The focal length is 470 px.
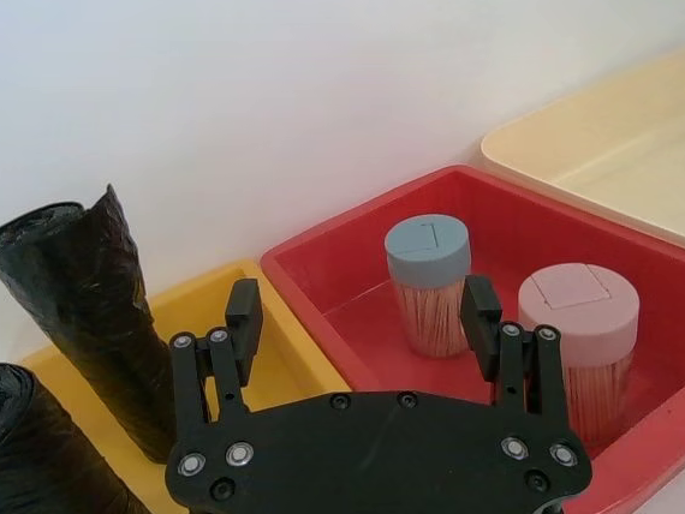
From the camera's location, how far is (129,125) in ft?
0.941

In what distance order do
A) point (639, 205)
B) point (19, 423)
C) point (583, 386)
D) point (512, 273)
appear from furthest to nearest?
point (639, 205)
point (512, 273)
point (583, 386)
point (19, 423)

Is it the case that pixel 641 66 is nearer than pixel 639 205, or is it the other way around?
pixel 639 205

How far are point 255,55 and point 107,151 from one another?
112 millimetres

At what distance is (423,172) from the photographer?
1.330ft

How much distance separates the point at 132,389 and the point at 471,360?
0.210 metres

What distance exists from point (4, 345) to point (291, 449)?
0.268 m

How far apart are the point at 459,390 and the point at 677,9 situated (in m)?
0.481

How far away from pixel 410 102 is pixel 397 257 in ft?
0.507

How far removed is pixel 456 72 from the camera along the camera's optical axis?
0.386 meters

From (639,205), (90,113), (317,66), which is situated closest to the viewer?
(90,113)

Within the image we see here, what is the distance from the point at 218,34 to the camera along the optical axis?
292 mm

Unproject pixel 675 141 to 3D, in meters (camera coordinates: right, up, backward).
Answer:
(0.363, 0.126, -0.502)

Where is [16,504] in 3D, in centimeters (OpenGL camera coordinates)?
(-7.9, -6.0, -11.7)

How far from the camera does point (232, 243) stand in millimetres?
342

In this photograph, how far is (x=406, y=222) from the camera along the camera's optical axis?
315mm

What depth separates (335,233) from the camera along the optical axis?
1.180 ft

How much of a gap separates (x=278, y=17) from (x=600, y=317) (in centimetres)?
26.1

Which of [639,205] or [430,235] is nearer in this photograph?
[430,235]

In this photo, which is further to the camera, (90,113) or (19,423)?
(90,113)

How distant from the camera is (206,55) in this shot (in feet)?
0.965

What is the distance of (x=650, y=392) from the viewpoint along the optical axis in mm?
264

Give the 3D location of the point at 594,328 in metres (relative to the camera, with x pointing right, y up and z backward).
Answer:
(0.097, -0.027, -0.179)
